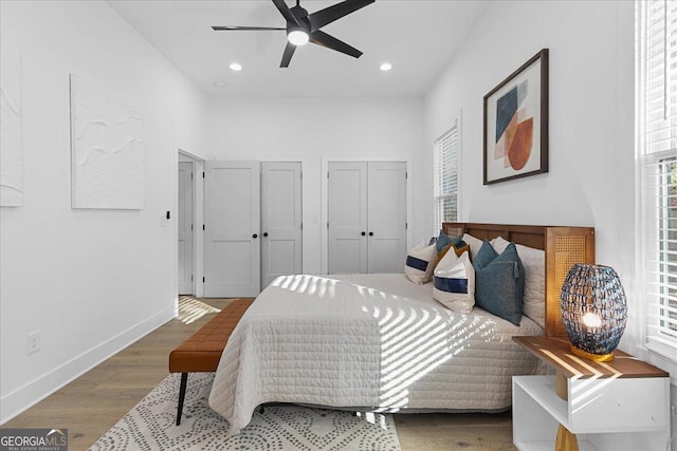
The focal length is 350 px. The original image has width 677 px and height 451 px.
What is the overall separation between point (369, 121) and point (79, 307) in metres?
3.92

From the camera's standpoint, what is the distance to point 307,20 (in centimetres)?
244

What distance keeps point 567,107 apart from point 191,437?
2.66m

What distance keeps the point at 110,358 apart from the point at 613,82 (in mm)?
3725

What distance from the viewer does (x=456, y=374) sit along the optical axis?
1.85 meters

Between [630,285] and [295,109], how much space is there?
4347mm

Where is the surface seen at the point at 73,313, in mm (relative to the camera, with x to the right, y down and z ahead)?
(-1879, 623, 2471)

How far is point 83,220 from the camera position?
2559 mm

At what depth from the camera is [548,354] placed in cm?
149

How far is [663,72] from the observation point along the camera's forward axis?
4.44ft

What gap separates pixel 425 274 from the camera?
9.53 ft

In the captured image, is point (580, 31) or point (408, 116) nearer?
point (580, 31)

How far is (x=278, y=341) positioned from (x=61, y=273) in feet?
5.52

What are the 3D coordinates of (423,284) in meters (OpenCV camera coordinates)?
(0.70, 0.49, 2.87)

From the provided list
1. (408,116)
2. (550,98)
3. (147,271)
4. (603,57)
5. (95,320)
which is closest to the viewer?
(603,57)

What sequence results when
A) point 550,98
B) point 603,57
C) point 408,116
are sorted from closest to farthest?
point 603,57
point 550,98
point 408,116

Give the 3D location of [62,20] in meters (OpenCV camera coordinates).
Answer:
(-1.87, -1.39, 2.37)

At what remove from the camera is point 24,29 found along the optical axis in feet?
6.79

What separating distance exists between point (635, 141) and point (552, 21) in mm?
1016

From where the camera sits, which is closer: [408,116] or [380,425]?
[380,425]

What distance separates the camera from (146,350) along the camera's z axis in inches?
117

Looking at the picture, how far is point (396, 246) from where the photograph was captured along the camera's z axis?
4957 millimetres

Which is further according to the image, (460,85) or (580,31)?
(460,85)
